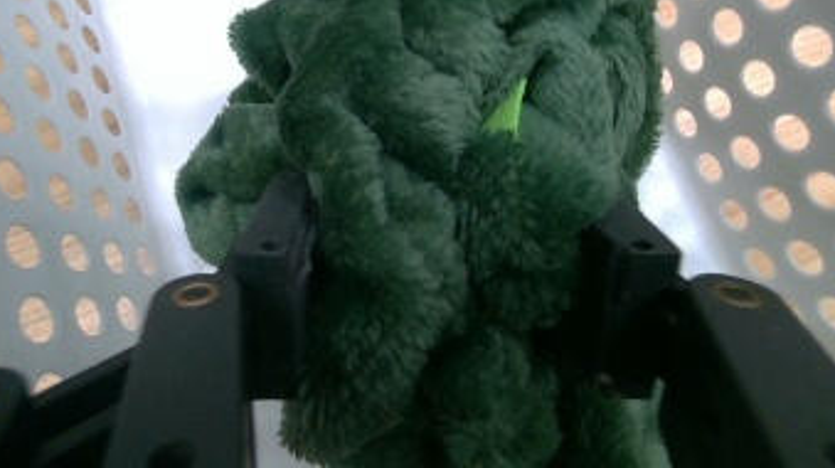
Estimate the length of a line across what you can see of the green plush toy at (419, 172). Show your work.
Real size ≈ 12.2 cm
Opposite edges: (180, 176), (641, 170)
Size in the image = √((641 - 180)² + (176 - 170)²) = 461 px
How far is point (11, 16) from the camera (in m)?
0.123
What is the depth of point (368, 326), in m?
0.063
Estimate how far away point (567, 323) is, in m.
0.074
